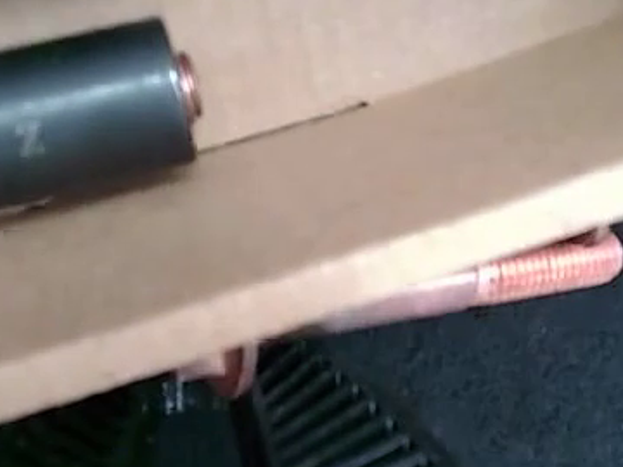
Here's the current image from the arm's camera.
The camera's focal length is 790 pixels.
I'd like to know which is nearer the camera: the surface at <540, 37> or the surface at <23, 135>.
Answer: the surface at <23, 135>
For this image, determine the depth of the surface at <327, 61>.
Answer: approximately 0.120m
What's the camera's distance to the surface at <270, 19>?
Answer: approximately 0.116m
